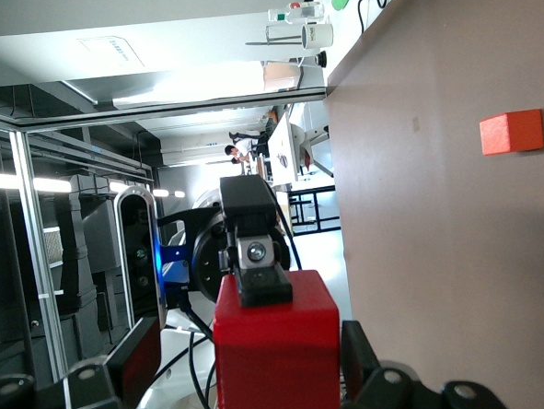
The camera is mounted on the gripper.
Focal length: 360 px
Where along the depth axis is point (87, 44), counting from the camera? (in m) No need to be exact. Reply in plain English.
2.7 metres or so.
Distance of point (501, 261) from the lens? (in m) No need to be exact. Reply in plain English.
I'd say 0.5 metres.
How far does point (339, 184) lie from the point of view of this shot? (in m) No need to be exact. Reply in plain English.
The depth is 1.4 metres.
How far does the camera sit from point (223, 42)? (in m) No need to be exact. Reply in plain English.
That's 2.9 metres.
Does point (209, 62) or point (542, 198) sit farther from the camera? Reply in plain English.
Point (209, 62) is the more distant one.
